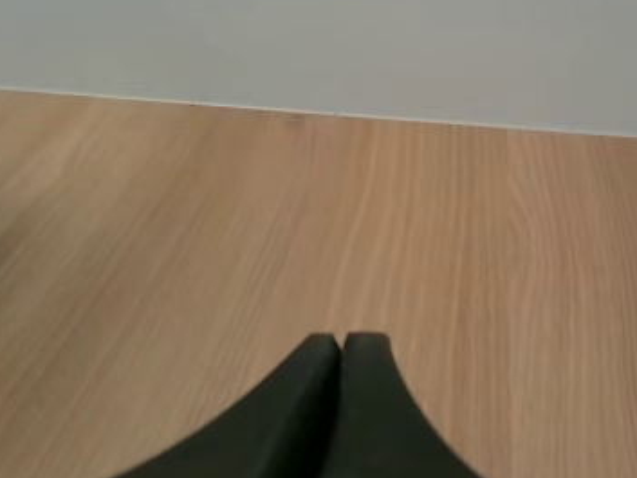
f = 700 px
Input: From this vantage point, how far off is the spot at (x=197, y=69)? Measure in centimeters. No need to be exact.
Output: ~44 centimeters
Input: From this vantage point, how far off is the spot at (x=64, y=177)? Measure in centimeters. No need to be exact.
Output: ~40 centimeters
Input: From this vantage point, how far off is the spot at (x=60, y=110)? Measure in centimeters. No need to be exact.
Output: ~46 centimeters
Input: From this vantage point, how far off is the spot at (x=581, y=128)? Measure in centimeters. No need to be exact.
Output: ~41 centimeters
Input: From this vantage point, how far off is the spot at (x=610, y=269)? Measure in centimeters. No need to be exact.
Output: ~32 centimeters
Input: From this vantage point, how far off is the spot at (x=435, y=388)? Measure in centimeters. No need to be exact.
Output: ~27 centimeters
